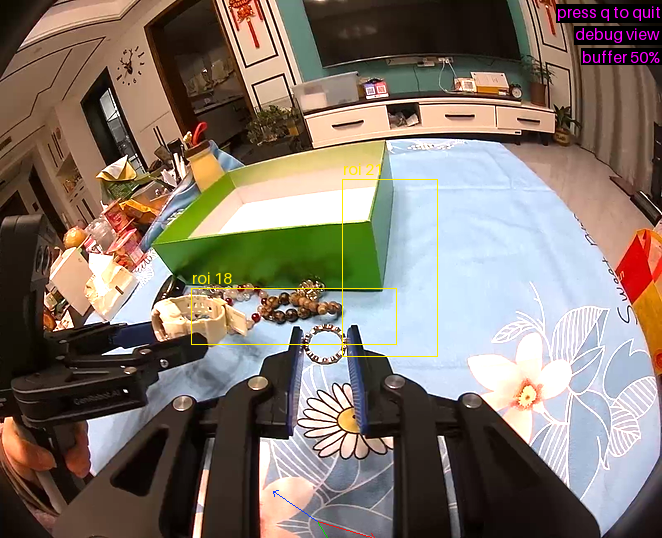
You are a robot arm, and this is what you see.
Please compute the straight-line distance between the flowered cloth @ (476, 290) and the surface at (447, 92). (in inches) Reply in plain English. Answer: ~76.4 inches
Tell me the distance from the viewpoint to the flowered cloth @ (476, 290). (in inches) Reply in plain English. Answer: The flowered cloth @ (476, 290) sits about 7.6 inches away.
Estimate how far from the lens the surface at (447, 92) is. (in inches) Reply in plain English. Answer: Approximately 54.7 inches.
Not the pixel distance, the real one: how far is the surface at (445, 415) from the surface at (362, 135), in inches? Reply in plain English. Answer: They're about 75.4 inches apart.
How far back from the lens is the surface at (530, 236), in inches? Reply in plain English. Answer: Maybe 8.4 inches.
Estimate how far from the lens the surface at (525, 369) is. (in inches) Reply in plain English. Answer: About 5.1 inches from the camera.
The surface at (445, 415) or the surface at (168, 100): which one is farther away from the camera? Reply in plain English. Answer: That would be the surface at (168, 100).
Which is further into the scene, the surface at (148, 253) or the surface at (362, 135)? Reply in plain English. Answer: The surface at (362, 135) is more distant.
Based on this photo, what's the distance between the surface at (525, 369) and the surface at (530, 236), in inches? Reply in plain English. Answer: They're about 6.3 inches apart.
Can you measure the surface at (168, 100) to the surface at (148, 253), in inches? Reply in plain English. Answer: About 100.0 inches apart.
